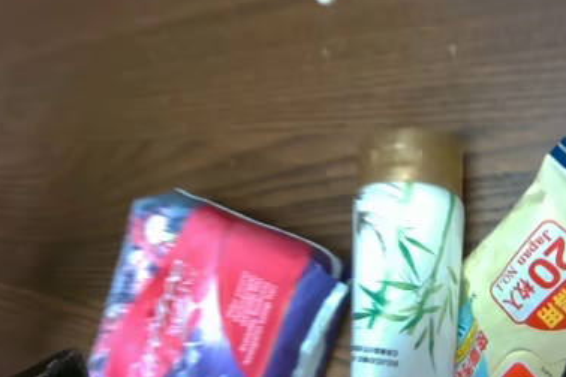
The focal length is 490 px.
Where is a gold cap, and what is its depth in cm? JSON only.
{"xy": [408, 154], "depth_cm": 20.3}
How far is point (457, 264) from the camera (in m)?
0.20
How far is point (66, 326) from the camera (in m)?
0.37
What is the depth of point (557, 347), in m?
0.17
